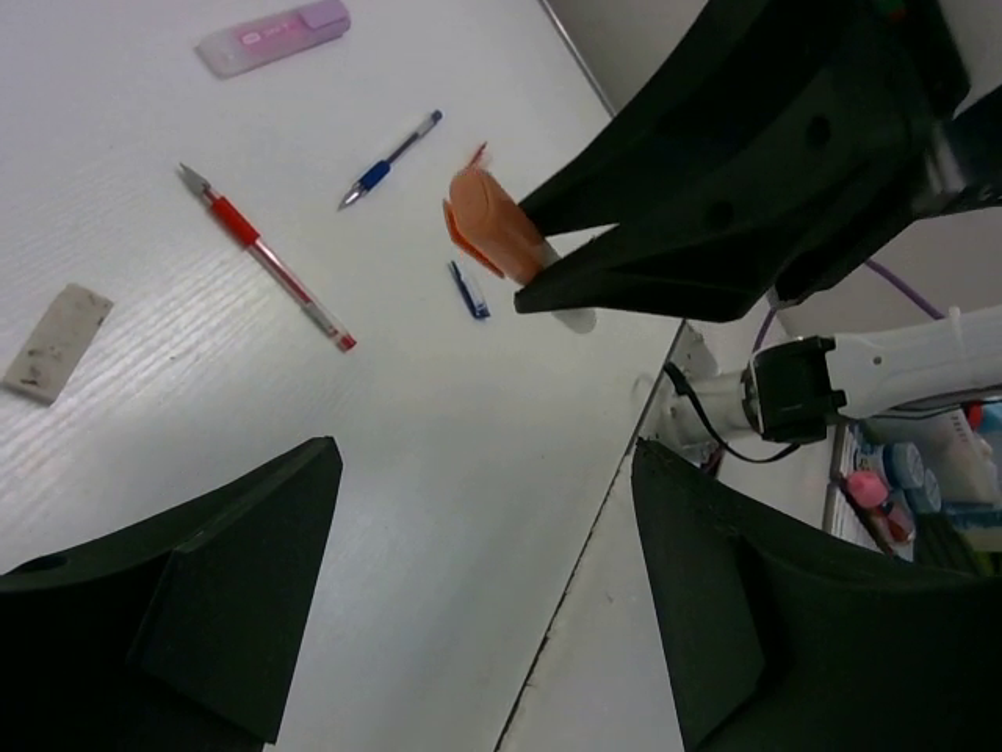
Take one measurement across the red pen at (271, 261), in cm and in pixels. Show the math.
Real size ≈ 13.8 cm
Opposite edges: (180, 165), (352, 347)
Size in pixels = √((352 - 180)² + (347 - 165)²) = 250 px
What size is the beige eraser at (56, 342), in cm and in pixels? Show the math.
Real size ≈ 5.4 cm
Opposite edges: (26, 394), (88, 291)
Size in pixels = √((88 - 26)² + (394 - 291)²) = 120 px
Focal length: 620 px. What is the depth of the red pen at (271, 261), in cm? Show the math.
Depth = focal length × real size / size in pixels = 620 × 13.8 / 250 = 34.2 cm
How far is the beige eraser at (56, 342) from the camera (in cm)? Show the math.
Depth = focal length × real size / size in pixels = 620 × 5.4 / 120 = 27.9 cm
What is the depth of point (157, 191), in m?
0.328
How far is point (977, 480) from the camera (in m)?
0.917
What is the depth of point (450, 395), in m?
0.436
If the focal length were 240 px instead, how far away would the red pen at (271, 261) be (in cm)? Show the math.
Depth = focal length × real size / size in pixels = 240 × 13.8 / 250 = 13.2 cm
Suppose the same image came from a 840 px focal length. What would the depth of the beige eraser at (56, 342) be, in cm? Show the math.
Depth = focal length × real size / size in pixels = 840 × 5.4 / 120 = 37.8 cm
